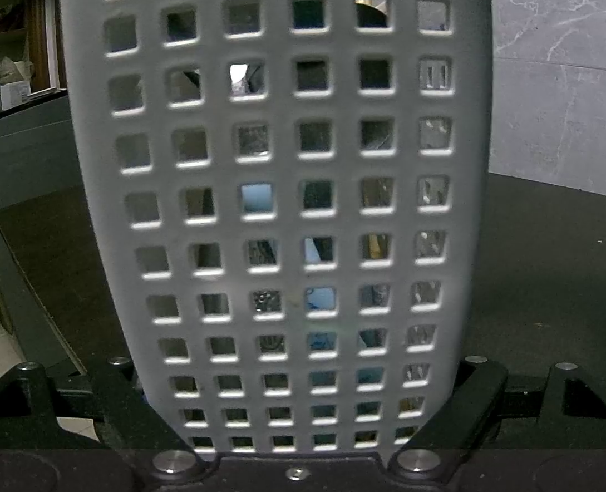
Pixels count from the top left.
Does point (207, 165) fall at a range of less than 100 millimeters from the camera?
yes
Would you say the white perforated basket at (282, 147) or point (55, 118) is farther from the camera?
point (55, 118)
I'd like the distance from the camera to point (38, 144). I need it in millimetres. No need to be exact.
910 millimeters
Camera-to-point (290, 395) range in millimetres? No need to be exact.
79 millimeters
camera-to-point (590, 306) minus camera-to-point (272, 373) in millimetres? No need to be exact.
109 millimeters
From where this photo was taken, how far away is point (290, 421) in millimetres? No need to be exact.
82 millimeters
